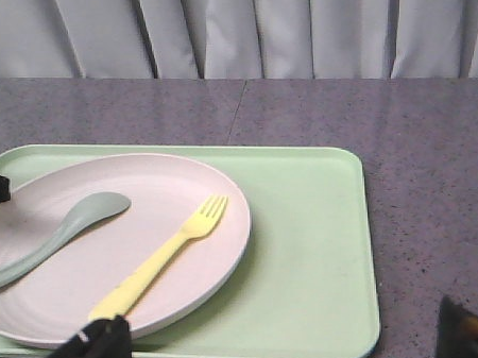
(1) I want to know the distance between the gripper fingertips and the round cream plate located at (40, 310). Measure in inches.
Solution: Around 12.9 in.
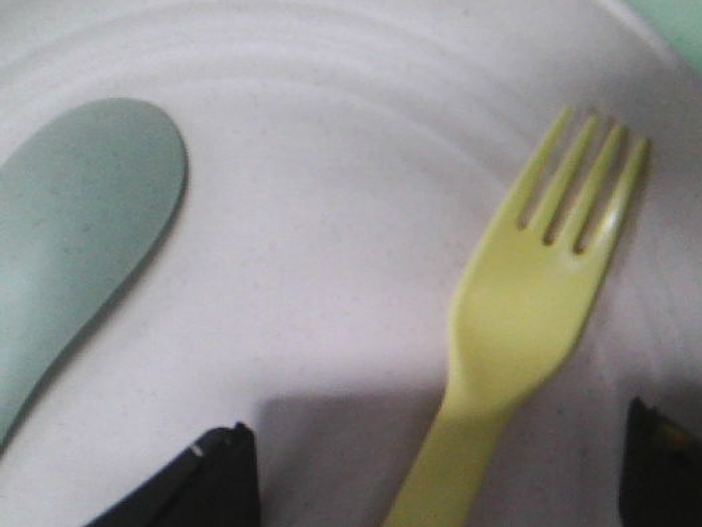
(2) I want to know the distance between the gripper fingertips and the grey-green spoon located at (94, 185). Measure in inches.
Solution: Around 3.5 in.
